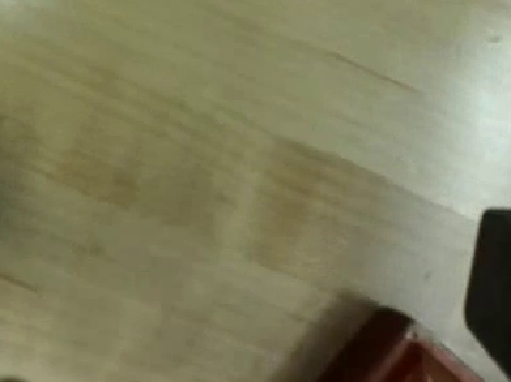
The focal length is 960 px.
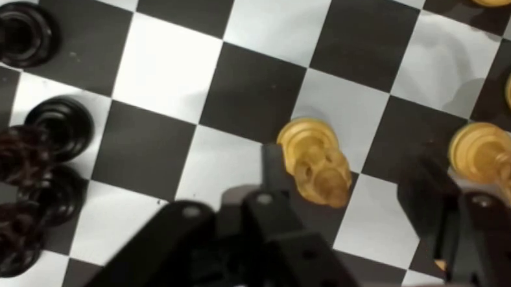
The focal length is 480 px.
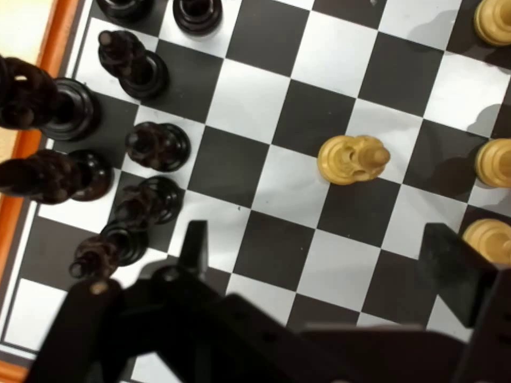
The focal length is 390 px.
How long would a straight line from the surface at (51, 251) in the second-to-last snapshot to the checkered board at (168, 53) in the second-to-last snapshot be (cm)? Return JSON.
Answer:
{"answer_cm": 10.9}
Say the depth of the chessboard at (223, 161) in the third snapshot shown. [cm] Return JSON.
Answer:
{"answer_cm": 22.7}
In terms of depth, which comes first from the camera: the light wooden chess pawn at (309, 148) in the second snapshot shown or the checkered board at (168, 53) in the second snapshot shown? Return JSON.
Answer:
{"answer": "light wooden chess pawn"}
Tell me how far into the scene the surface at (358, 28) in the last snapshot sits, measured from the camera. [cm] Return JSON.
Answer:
{"answer_cm": 22.2}
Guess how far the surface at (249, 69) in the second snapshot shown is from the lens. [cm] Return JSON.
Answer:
{"answer_cm": 20.9}
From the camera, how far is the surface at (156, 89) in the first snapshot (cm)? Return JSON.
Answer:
{"answer_cm": 18.8}
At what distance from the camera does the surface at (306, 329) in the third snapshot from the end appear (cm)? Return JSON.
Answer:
{"answer_cm": 20.8}
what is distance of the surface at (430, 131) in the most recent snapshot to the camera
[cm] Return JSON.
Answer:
{"answer_cm": 22.7}
